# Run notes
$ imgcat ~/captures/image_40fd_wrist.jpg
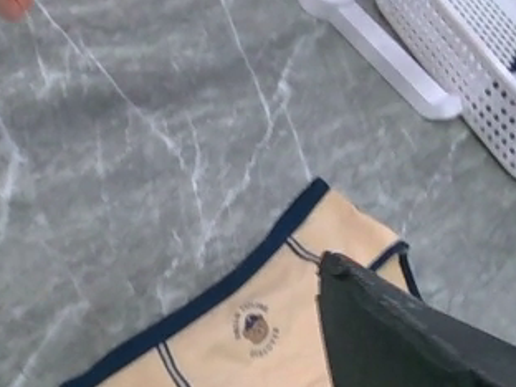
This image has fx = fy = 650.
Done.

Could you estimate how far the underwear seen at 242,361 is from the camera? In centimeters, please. 47 cm.
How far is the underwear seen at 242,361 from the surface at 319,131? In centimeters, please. 24 cm.
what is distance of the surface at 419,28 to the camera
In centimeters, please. 68 cm.
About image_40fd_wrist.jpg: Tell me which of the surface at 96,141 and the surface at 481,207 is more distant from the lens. The surface at 481,207.
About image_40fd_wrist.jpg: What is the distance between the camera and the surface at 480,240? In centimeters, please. 62 cm.
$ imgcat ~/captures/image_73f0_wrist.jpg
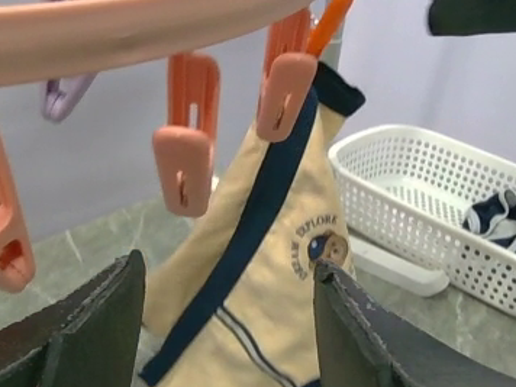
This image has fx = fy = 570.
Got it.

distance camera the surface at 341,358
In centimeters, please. 10 cm.
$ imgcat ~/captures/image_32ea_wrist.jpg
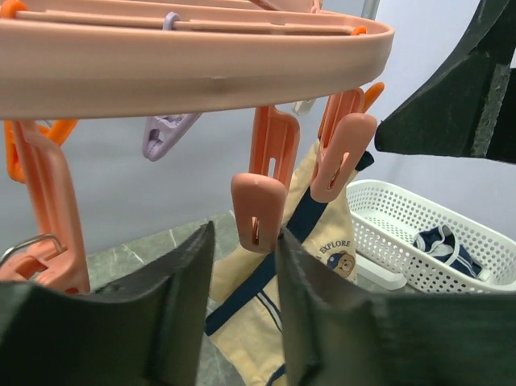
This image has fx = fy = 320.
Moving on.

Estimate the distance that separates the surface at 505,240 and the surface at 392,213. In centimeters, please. 23 cm.
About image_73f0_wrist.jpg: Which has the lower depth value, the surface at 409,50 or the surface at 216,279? The surface at 216,279.
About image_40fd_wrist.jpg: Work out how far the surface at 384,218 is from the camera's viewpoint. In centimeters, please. 59 cm.
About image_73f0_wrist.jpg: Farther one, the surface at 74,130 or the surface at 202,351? The surface at 74,130.
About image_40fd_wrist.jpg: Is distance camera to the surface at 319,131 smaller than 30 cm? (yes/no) No.
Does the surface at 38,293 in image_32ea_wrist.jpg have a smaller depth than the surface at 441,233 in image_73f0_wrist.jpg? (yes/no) Yes.
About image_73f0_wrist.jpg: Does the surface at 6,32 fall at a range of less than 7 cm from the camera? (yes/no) No.
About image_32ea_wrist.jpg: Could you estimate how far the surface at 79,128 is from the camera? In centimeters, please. 44 cm.
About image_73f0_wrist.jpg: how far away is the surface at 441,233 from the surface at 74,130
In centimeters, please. 43 cm.
